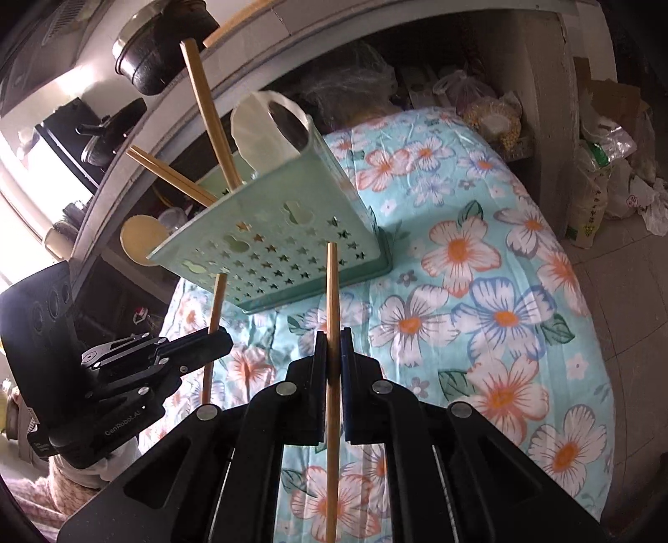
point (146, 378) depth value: 106 millimetres
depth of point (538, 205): 477 millimetres
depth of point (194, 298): 341 millimetres
